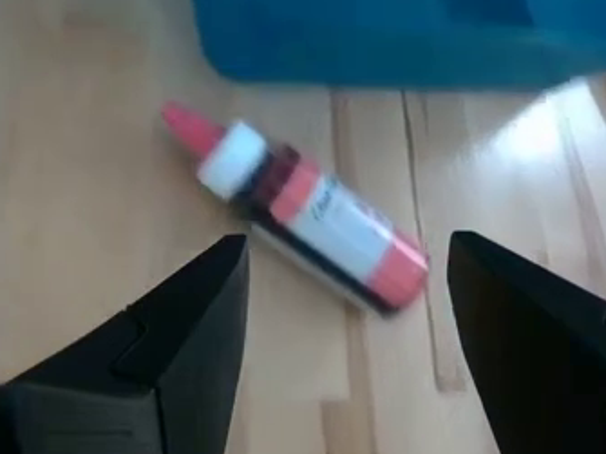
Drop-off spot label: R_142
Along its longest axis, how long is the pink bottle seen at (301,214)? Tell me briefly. Somewhere around 4.6 in.
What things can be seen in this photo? A small bottle with a pink tip, part of a blue object, and two black gripper fingers are in view.
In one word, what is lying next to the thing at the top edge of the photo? Bottle
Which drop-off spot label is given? R_142
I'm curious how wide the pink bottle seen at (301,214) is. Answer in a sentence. It measures about 1.2 in.
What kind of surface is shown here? It is a light brown surface that looks like wood.
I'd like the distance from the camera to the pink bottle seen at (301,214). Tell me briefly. Estimated at 8.4 in.
